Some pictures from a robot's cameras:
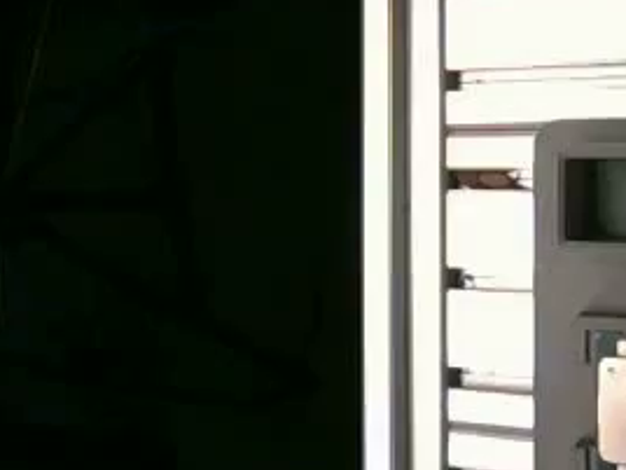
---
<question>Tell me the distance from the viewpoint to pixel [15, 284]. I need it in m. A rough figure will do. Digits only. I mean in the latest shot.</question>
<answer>1.4</answer>
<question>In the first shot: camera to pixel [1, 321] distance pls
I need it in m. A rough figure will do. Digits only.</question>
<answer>1.5</answer>
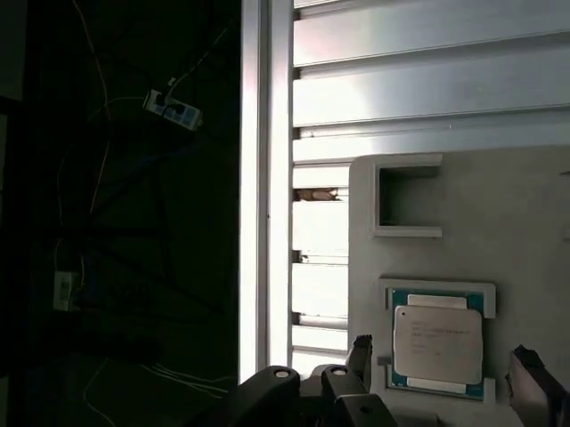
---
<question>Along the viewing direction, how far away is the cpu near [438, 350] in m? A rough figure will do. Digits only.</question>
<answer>0.2</answer>
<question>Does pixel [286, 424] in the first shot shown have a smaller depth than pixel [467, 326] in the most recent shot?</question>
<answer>No</answer>
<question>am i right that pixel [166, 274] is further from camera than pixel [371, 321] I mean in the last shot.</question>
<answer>Yes</answer>
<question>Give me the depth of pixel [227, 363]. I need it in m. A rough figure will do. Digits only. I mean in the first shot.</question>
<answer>1.3</answer>
